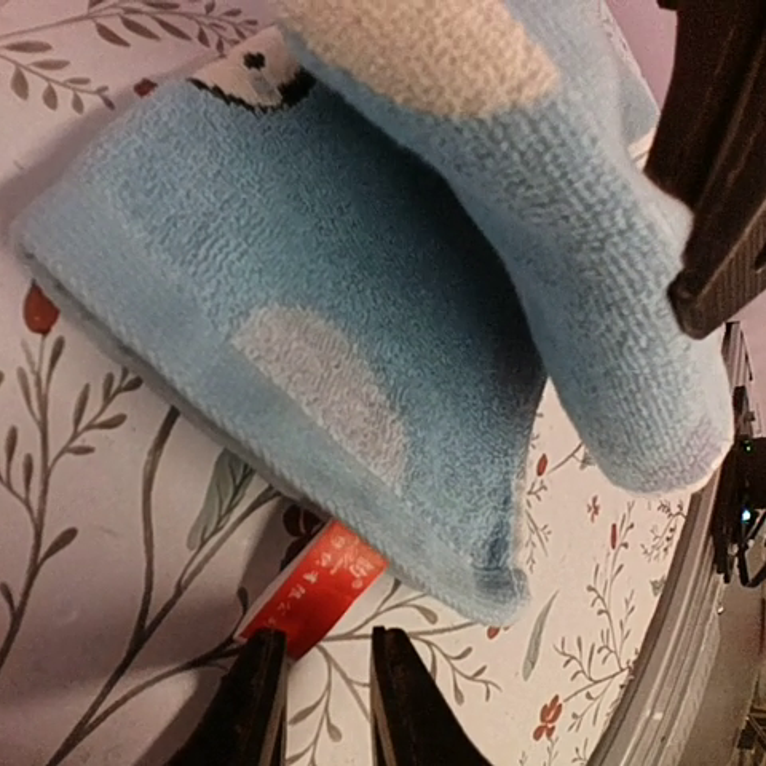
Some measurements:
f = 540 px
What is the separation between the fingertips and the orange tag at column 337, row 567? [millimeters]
17 mm
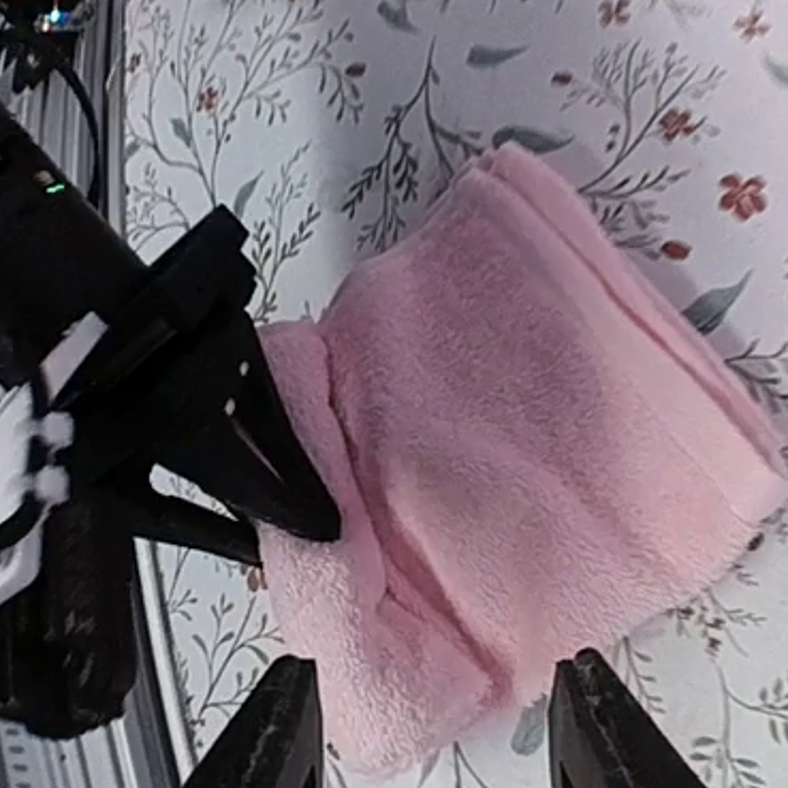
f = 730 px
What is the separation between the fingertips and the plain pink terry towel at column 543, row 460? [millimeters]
129 mm
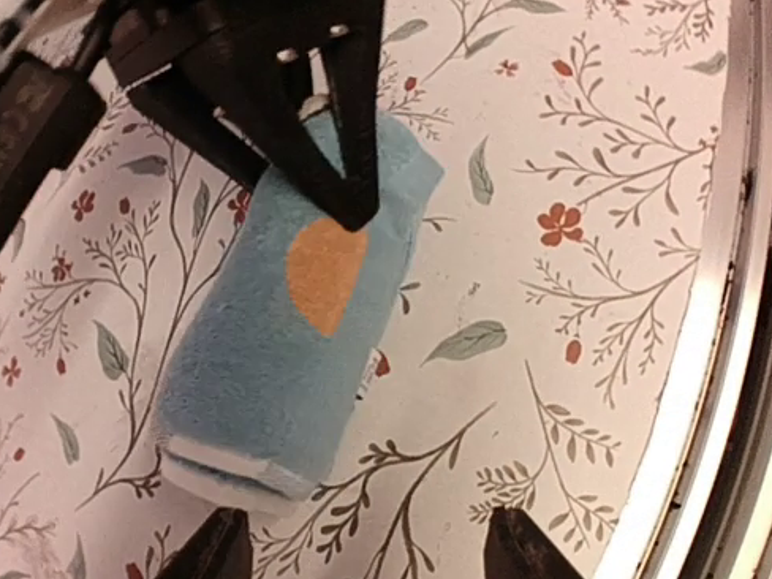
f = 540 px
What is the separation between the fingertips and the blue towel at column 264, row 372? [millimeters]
56 mm
